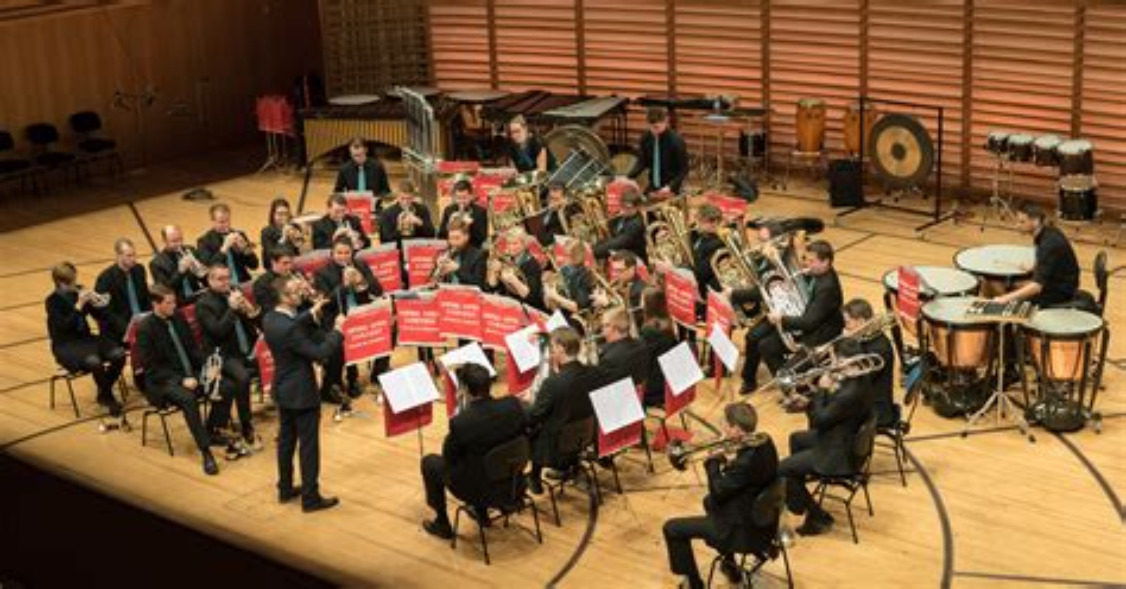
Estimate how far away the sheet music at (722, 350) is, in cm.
1016.4
